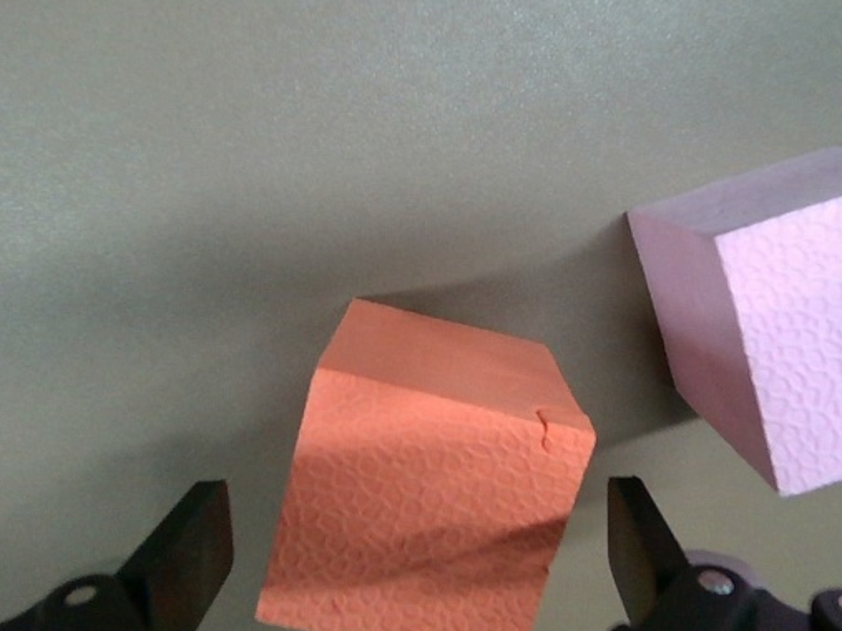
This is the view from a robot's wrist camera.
In the photo, the pink block at (817, 281) is found to the right of the gripper.
To line the gripper up with the orange block at (445, 444), it should move 7 mm to the right and 26 mm up.
Seen from the wrist camera, the pink block at (817, 281) sits off the gripper axis vertically, at 58 mm up.
The orange block at (445, 444) is at a depth of 129 mm.
The pink block at (817, 281) appears at a camera distance of 126 mm.
